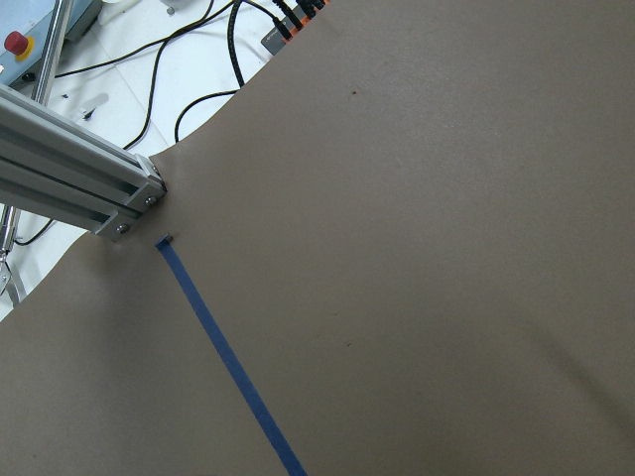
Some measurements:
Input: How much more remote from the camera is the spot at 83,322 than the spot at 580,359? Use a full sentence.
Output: Seen from the camera, the spot at 83,322 lies further off than the spot at 580,359 by about 13.2 cm.
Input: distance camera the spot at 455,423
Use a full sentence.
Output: The image puts the spot at 455,423 at a depth of 25.7 cm.
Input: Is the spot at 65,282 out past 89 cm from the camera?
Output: No
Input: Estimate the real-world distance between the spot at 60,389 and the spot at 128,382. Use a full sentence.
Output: The spot at 60,389 and the spot at 128,382 are 7.0 cm apart.
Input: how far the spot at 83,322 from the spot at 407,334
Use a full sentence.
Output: Taking depth into account, the spot at 83,322 and the spot at 407,334 are 26.3 cm apart.
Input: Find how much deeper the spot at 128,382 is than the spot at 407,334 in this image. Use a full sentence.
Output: Taking the spot at 407,334 as the reference, the spot at 128,382 is farther away by 6.6 cm.
